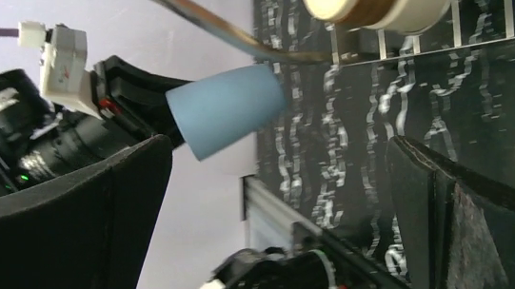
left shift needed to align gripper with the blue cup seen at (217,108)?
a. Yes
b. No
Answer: a
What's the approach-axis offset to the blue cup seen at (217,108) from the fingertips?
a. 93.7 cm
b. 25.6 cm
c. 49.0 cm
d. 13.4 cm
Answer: d
